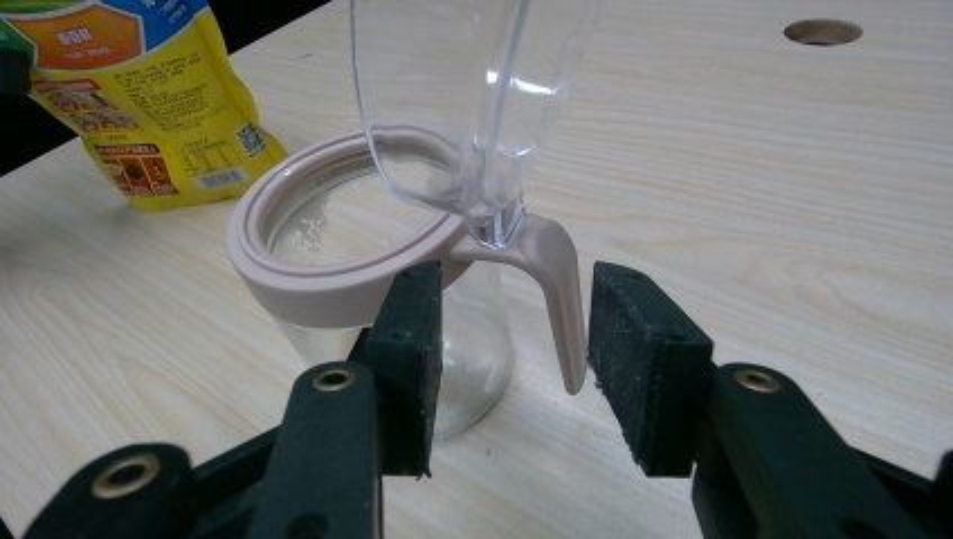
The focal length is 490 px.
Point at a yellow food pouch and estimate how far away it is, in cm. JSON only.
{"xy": [133, 79], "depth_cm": 26.4}
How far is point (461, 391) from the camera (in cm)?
18.2
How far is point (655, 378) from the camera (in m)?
0.072
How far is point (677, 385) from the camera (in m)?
0.072
